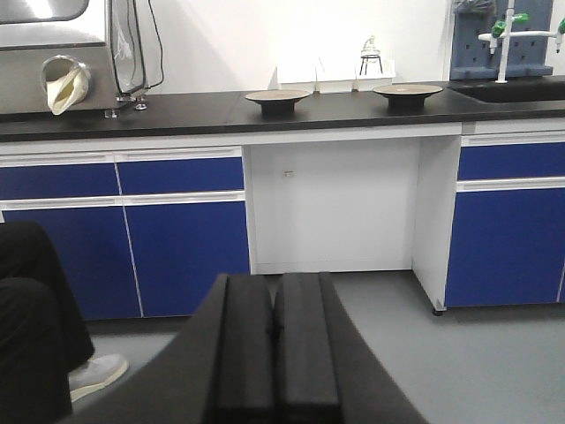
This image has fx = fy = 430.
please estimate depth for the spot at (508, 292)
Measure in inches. 58.8
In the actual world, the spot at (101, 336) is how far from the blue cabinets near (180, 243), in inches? 19.1
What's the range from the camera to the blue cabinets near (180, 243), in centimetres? 144.7
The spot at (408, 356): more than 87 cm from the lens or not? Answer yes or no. yes
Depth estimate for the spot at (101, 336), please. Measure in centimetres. 158.0
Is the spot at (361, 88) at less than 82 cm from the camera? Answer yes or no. no
